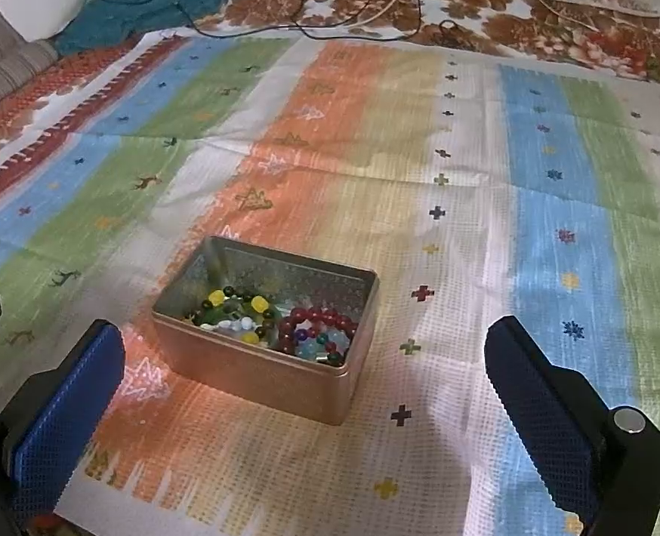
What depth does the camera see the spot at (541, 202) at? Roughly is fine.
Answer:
approx. 18 inches
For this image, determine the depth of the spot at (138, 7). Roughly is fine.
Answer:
approx. 34 inches
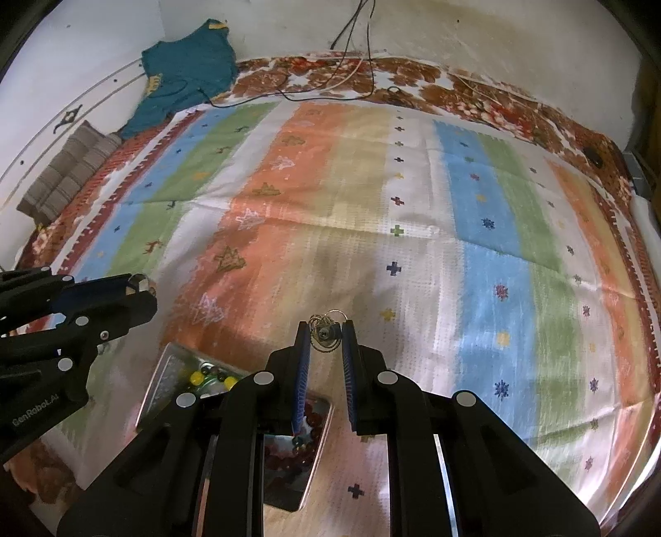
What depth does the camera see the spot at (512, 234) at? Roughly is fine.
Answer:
approx. 12 inches
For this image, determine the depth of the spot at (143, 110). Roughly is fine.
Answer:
approx. 21 inches
